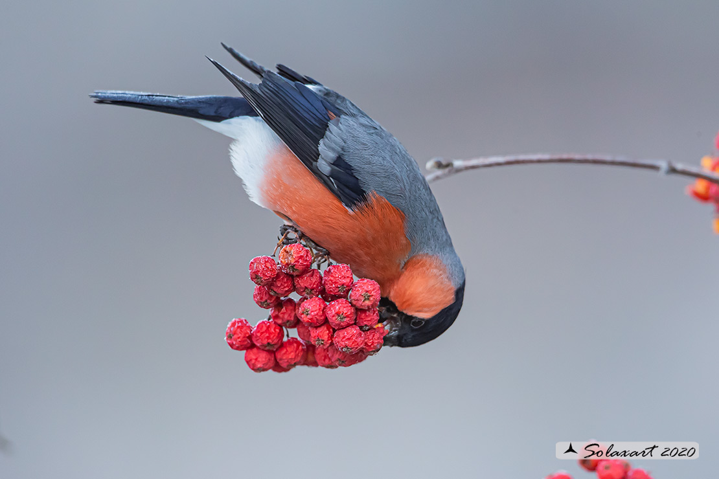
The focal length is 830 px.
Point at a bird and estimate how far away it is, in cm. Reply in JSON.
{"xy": [334, 187], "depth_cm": 26.1}
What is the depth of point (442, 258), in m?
0.26
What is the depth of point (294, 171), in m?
0.27
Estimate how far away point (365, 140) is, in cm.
26.7
